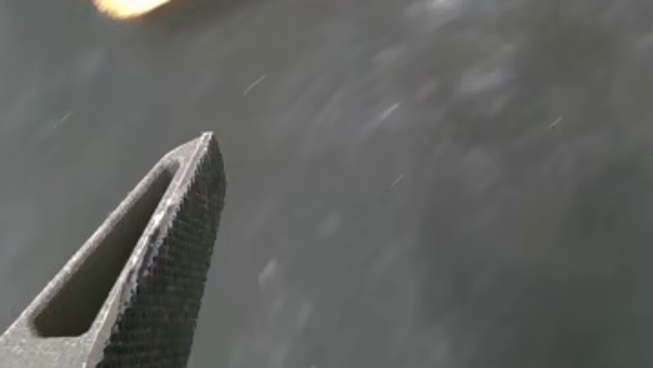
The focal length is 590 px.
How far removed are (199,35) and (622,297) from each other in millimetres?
271

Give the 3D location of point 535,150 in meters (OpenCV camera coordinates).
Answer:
(0.105, -0.017, 0.283)

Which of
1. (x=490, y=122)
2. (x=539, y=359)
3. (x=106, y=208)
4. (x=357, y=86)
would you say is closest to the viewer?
(x=539, y=359)

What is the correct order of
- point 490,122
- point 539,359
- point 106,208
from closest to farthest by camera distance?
1. point 539,359
2. point 490,122
3. point 106,208

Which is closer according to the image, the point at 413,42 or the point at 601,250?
the point at 601,250

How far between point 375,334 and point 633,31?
0.653 feet

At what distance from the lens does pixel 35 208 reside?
1.171 feet

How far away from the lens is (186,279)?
10.5 centimetres

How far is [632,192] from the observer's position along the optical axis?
0.868 feet

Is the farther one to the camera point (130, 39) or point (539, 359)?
point (130, 39)

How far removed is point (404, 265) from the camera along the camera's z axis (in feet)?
0.949

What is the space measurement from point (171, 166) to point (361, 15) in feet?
0.795

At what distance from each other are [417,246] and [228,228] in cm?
10.2

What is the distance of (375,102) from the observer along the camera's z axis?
310mm

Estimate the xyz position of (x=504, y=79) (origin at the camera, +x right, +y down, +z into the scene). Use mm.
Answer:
(93, -55, 297)

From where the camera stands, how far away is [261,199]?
1.044ft

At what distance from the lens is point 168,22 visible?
362mm

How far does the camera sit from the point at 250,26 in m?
0.349

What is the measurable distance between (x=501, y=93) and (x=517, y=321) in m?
0.114

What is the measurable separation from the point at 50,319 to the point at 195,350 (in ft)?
0.785

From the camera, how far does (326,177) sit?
1.016ft

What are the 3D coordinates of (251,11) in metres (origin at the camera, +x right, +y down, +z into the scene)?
(-0.043, -0.102, 0.350)

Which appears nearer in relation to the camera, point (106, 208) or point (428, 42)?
point (428, 42)
